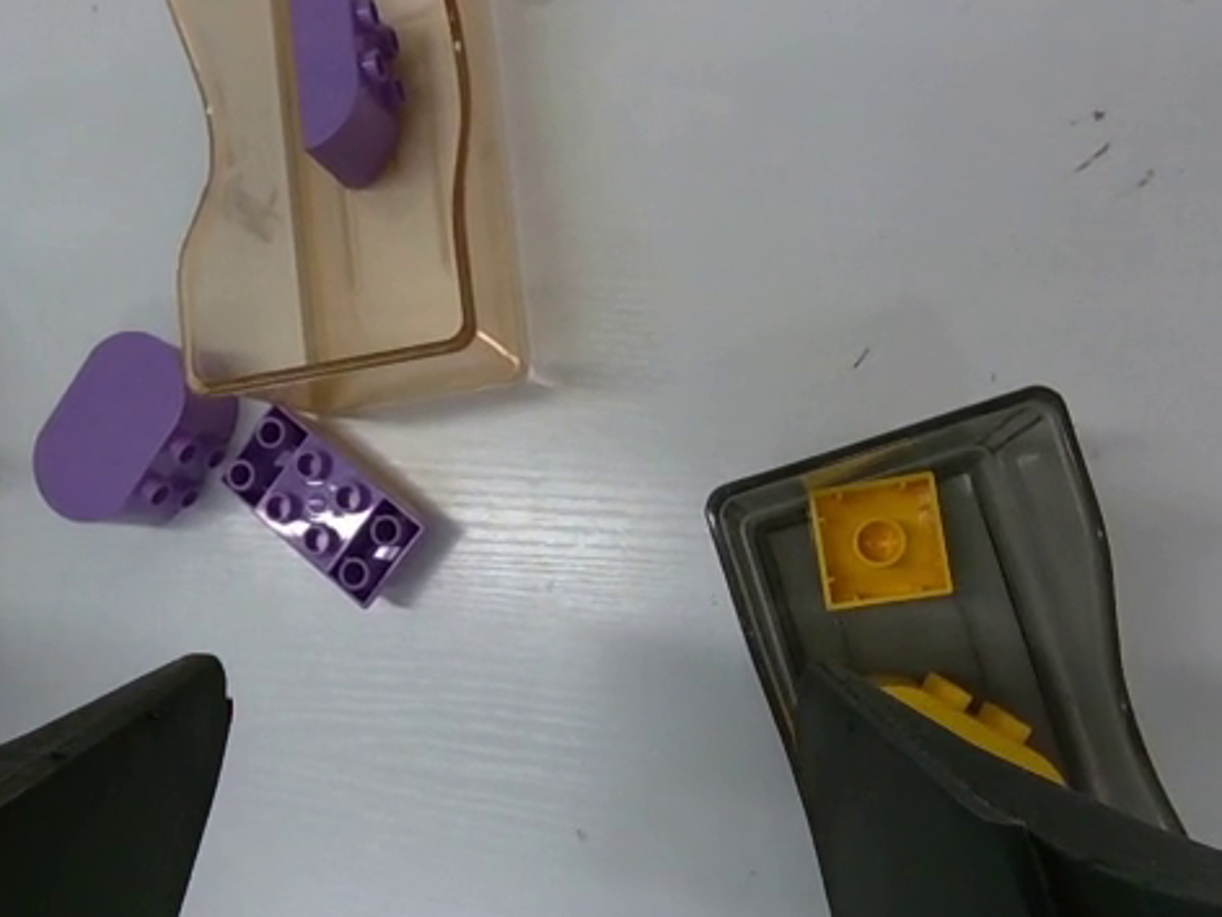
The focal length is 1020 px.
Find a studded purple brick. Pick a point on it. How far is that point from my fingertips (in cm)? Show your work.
Where the fingertips would meet: pixel (505, 683), depth ≈ 14.9 cm
Studded purple brick: pixel (291, 475), depth ≈ 30.8 cm
Ahead = object depth − fingertip depth = 30.8 − 14.9 = 15.9 cm
Right of the fingertips ≈ -7.1 cm
Down from the fingertips ≈ -4.2 cm
Distance = √(ahead² + right² + down²) = √(15.9² + (-7.1)² + (-4.2)²) = 17.9 cm
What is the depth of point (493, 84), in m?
0.315
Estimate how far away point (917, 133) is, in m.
0.285
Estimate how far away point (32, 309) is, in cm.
35.2
